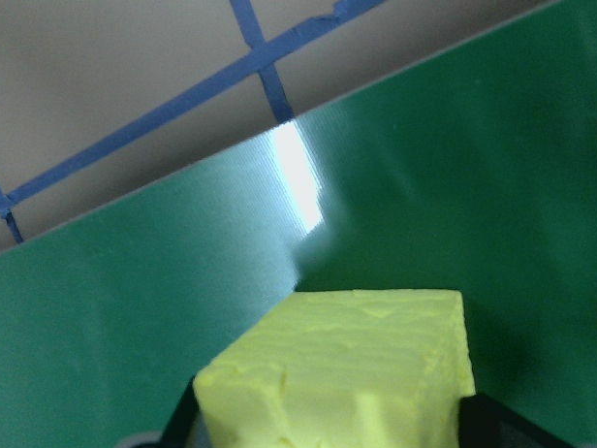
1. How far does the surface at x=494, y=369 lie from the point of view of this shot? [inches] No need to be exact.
6 in
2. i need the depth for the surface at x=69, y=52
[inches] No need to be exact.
11 in
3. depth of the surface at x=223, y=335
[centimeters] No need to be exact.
19 cm
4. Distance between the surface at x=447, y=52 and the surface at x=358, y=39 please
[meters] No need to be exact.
0.09 m
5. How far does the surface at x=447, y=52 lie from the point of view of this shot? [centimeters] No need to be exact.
13 cm
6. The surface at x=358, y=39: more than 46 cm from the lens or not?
no
